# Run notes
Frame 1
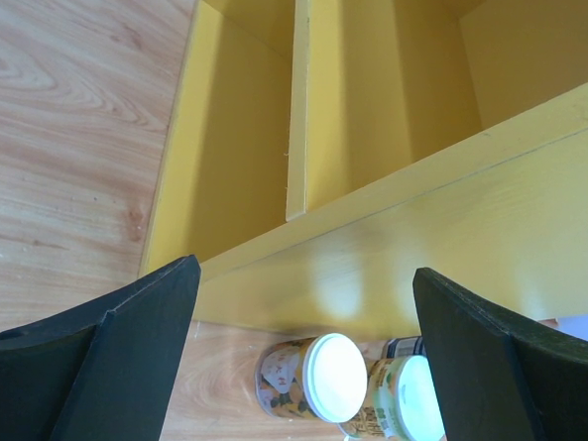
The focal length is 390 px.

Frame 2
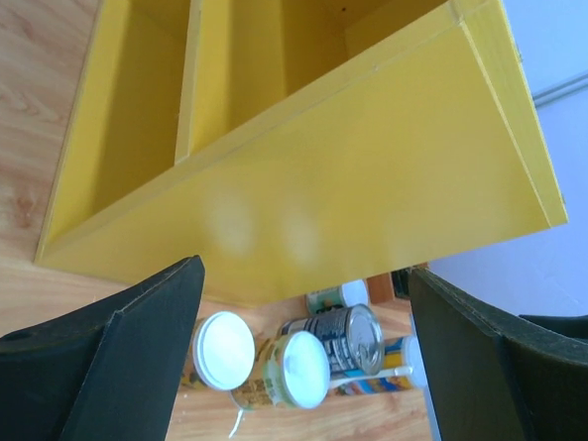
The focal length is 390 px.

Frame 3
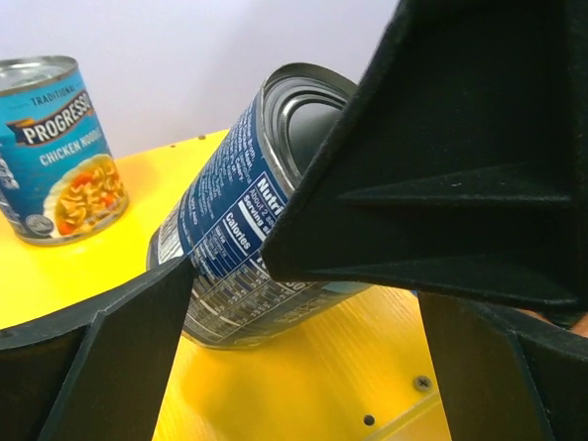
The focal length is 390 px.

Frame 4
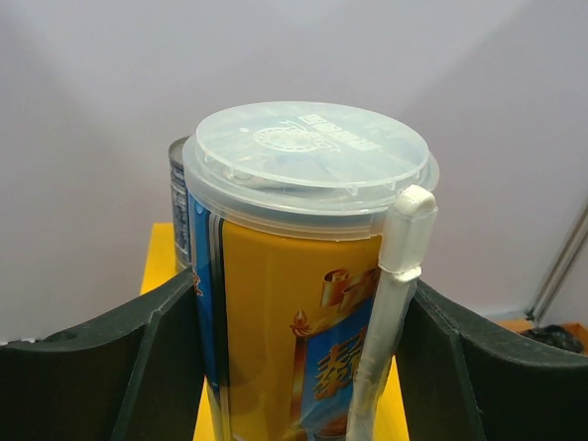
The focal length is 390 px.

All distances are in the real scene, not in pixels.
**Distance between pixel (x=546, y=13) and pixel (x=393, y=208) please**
Close to 65.9 cm.

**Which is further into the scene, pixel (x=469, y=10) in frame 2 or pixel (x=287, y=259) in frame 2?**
Pixel (x=287, y=259) in frame 2 lies farther out.

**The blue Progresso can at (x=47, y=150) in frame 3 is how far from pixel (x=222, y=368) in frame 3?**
Best guess: 17.9 cm.

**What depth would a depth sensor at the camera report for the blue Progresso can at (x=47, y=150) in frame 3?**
That's 25.0 cm.

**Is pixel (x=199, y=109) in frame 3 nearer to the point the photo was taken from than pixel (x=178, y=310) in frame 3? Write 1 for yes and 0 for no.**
0

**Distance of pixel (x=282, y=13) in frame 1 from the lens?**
It's roughly 43.4 cm from the lens.

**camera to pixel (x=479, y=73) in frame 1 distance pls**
That's 40.1 cm.

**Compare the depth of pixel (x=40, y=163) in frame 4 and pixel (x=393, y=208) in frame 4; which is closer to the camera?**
Pixel (x=393, y=208) in frame 4 is nearer the lens.

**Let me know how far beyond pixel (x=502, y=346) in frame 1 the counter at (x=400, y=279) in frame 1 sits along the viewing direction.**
I'd say 13.0 cm.

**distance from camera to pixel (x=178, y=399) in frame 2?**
Looks like 36.9 cm.

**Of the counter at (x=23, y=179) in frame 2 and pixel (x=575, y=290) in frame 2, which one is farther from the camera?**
Pixel (x=575, y=290) in frame 2, by depth.

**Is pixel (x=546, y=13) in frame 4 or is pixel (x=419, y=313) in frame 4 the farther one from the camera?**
Pixel (x=546, y=13) in frame 4 is further away.

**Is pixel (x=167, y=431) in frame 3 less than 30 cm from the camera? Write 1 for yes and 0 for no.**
1

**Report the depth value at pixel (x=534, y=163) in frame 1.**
Roughly 10.6 cm.

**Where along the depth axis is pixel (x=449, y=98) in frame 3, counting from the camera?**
Roughly 6.9 cm from the viewpoint.

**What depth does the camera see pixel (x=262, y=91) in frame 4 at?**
Somewhere near 52.2 cm.

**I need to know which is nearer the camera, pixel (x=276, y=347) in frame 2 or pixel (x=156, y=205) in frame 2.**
Pixel (x=156, y=205) in frame 2, by the look of it.

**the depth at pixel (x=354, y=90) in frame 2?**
The camera is 15.4 cm from pixel (x=354, y=90) in frame 2.

